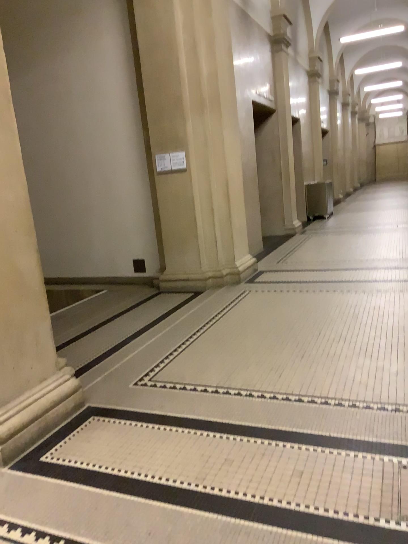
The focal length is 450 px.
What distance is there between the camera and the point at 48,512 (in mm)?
2051

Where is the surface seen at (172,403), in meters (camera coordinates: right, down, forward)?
(-0.20, 0.90, 2.97)

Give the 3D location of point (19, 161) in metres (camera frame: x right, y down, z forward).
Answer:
(-1.11, -0.63, 2.73)

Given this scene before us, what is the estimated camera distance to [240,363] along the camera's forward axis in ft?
11.4

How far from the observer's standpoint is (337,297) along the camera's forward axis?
495cm

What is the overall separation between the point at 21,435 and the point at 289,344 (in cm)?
214

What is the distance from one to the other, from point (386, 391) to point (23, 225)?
2456 millimetres

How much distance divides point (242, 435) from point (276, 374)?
793 mm

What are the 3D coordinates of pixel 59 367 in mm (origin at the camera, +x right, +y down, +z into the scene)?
(-966, 684, 3045)

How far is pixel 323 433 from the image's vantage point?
8.12ft

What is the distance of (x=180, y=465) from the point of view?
2285 millimetres

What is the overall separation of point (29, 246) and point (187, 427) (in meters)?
1.45

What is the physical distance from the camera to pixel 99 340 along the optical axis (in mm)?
4352

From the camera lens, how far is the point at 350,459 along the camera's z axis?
2.23m

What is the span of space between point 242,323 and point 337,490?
2.44 metres

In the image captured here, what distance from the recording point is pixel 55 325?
4855 millimetres

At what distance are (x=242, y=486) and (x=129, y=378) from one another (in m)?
1.53

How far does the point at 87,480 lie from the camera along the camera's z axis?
7.43 ft

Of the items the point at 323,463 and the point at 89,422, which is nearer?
the point at 323,463
